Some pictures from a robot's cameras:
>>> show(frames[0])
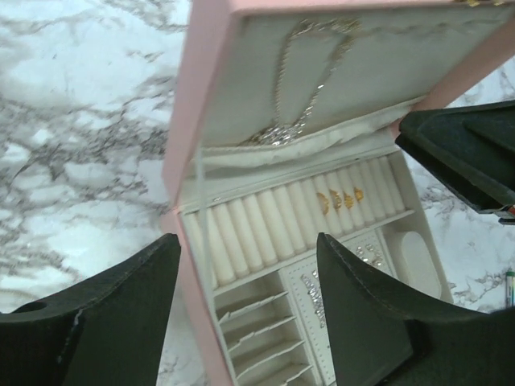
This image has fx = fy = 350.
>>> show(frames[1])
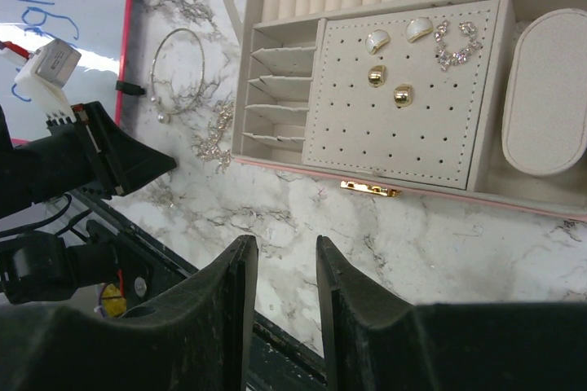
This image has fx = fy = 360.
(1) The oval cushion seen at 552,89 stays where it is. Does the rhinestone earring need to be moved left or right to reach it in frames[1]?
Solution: right
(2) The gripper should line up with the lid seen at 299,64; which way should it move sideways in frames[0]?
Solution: right
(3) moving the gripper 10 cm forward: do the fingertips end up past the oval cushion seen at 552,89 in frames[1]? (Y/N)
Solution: Y
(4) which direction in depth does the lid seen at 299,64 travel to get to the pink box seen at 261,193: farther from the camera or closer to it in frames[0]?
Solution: farther
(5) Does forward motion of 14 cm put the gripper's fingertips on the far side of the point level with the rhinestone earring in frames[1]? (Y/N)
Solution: Y
